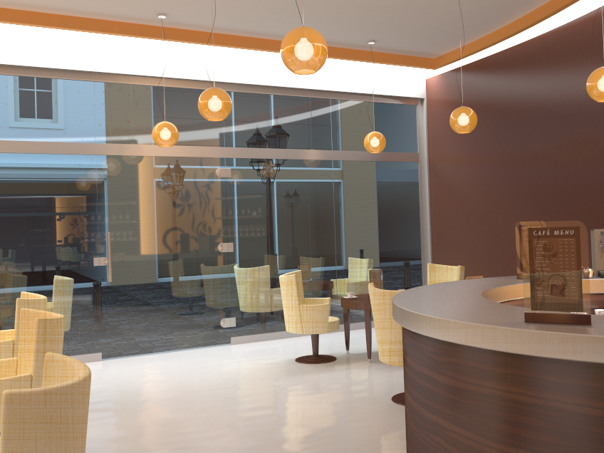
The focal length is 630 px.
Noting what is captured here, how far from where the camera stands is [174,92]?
8.21 m

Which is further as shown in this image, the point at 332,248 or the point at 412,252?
the point at 412,252

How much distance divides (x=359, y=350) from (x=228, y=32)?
14.0ft

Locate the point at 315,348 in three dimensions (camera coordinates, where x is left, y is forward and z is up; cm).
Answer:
(-16, 728, -140)

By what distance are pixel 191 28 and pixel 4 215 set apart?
3094mm

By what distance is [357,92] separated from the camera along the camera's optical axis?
9.32 metres

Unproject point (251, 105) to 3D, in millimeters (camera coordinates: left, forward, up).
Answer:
(696, 8668, 1657)

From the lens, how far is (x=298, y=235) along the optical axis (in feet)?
29.3

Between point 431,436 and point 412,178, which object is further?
point 412,178

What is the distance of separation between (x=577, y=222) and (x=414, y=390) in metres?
1.24

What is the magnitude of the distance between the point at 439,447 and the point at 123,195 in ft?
19.4

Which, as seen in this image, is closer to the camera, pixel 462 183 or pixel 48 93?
pixel 48 93

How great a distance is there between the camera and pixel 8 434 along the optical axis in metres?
2.13

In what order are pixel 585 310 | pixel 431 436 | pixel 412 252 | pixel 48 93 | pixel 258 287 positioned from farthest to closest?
pixel 412 252 > pixel 258 287 > pixel 48 93 > pixel 431 436 > pixel 585 310

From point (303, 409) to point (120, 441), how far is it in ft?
4.88

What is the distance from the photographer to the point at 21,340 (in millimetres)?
4558

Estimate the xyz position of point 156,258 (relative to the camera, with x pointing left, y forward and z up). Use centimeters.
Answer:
(184, 807, -40)

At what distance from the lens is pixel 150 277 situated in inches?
317

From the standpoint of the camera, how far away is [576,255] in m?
2.49

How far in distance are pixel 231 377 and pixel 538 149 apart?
4590 millimetres

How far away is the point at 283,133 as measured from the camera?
349 inches

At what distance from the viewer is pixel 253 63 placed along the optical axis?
8.60 meters

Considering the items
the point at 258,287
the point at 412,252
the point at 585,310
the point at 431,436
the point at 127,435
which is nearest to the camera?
the point at 585,310
